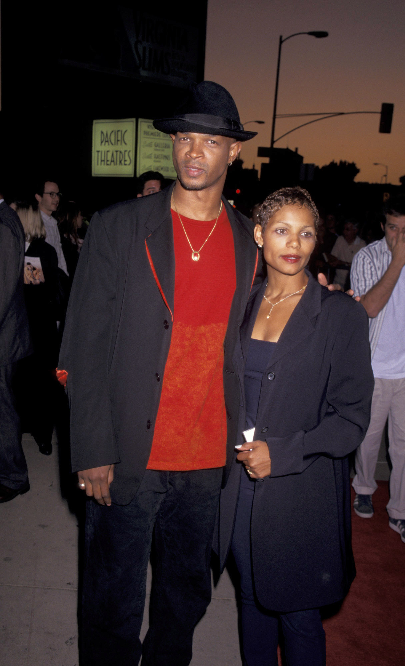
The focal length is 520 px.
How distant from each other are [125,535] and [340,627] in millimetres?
1671

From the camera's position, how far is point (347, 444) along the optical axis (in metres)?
1.97

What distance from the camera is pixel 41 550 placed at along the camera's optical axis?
339cm

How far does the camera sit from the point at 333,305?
202 centimetres

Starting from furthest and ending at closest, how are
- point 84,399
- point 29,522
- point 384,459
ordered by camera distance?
point 384,459, point 29,522, point 84,399

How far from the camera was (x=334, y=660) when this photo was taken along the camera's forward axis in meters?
2.71

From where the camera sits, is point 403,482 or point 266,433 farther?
point 403,482

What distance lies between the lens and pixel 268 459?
77.6 inches

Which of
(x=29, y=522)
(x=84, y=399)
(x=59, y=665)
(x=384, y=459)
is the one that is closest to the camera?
(x=84, y=399)

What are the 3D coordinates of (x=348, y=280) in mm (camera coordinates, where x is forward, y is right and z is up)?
(8758, 2452, 876)

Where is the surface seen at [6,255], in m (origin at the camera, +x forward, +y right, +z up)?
(3.72, -1.40, 0.55)

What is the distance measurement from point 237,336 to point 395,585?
7.47ft

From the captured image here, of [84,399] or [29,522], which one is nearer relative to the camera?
[84,399]

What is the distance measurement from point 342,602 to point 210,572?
1133mm

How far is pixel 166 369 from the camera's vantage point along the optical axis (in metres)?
2.06

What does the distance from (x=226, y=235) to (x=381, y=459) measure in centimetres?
415

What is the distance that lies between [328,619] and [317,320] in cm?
203

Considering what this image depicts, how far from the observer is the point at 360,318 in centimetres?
197

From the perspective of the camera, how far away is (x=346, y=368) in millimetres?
1949

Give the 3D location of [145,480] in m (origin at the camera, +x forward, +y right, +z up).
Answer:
(2.10, -0.23, -0.59)

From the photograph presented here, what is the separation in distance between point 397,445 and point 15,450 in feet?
9.59

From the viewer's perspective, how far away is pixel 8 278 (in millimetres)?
3770

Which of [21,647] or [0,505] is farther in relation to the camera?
[0,505]
